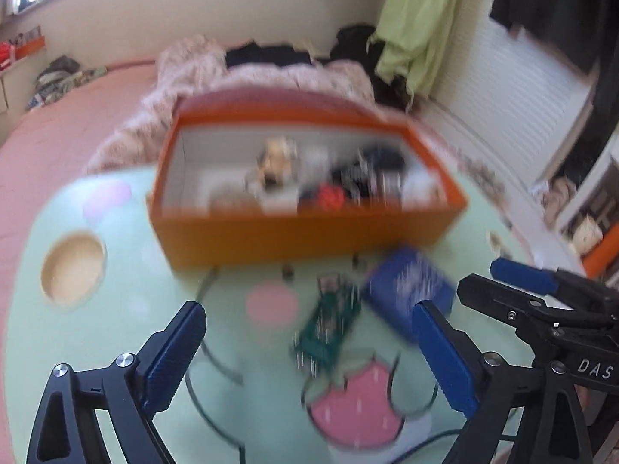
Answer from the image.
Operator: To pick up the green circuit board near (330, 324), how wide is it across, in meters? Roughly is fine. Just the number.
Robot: 0.03
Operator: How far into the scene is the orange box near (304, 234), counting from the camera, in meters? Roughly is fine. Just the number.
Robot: 0.17
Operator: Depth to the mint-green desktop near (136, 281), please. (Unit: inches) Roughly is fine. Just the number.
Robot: 7
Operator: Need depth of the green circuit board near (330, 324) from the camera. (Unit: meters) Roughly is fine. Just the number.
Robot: 0.16
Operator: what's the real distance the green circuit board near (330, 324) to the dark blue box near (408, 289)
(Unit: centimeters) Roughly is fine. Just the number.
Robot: 7
